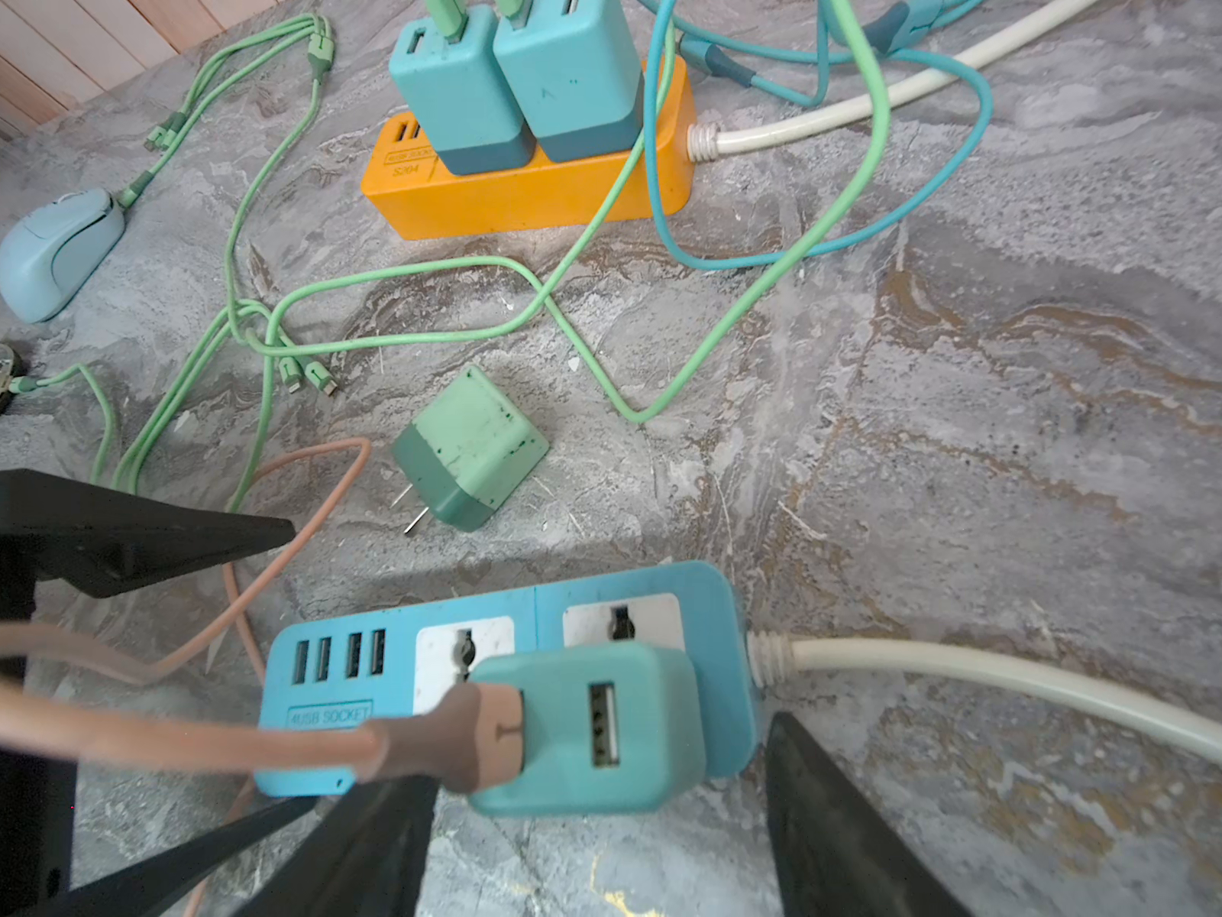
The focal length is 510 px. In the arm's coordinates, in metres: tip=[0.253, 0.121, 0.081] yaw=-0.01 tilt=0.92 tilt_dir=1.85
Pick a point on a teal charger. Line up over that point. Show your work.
Teal charger: pixel (615, 730)
Going straight down, the gripper lands at: (607, 744)
Offset right in the picture ≈ 0.002 m
Offset up in the picture ≈ 0.002 m
Picture right, in the arm's axes = (cos(yaw), sin(yaw)) = (cos(-0.01), sin(-0.01)) = (1.000, -0.010)
Picture up, in the arm's axes = (-sin(yaw), cos(yaw)) = (0.010, 1.000)
Move = offset right × picture right + offset up × picture up = 0.002 × (1.000, -0.010) + 0.002 × (0.010, 1.000) = (0.002, 0.002) m
Target = tip + move = (0.253, 0.121) + (0.002, 0.002) = (0.255, 0.123) m
Distance to move = √(0.002² + 0.002²) = 0.003 m
Lined up to begin with (within 0.02 m)? 0.003 < 0.02, so yes
